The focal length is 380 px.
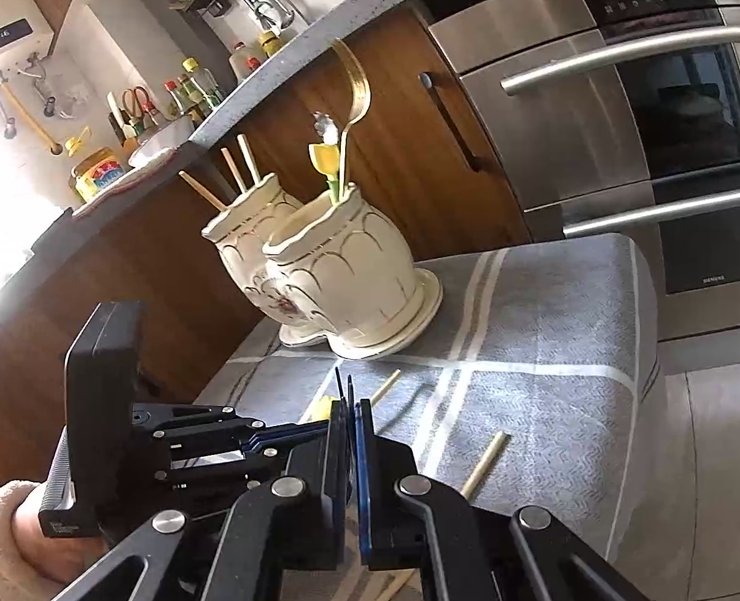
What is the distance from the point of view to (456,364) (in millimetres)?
241

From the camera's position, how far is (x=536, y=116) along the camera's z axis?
0.41 m

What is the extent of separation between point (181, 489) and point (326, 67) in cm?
52.1

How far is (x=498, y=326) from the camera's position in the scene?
0.24 m

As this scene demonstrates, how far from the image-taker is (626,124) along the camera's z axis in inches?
14.02

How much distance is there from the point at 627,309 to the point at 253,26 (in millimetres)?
1227

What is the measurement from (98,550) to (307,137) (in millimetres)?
575

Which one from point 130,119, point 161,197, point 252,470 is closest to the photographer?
point 252,470

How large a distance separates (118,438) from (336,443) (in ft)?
0.32

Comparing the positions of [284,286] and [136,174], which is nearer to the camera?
[284,286]

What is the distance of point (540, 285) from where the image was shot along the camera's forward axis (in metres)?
0.25

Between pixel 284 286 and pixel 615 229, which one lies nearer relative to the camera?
pixel 284 286

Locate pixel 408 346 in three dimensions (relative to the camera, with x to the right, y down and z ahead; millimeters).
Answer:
(29, 35, 285)

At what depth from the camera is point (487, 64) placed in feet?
1.27

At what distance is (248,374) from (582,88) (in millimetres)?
521

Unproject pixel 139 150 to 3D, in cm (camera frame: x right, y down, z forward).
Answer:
(-51.6, -35.3, 69.8)

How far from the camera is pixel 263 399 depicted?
13.24 inches

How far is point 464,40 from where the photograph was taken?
0.37 meters

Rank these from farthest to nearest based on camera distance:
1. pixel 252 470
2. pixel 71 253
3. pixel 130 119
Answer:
pixel 130 119 > pixel 71 253 > pixel 252 470

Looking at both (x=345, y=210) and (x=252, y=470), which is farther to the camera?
(x=345, y=210)

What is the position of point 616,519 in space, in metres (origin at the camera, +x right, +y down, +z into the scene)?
(0.108, 0.090, 0.116)

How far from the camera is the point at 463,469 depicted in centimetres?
17.6

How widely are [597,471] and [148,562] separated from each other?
0.17 m
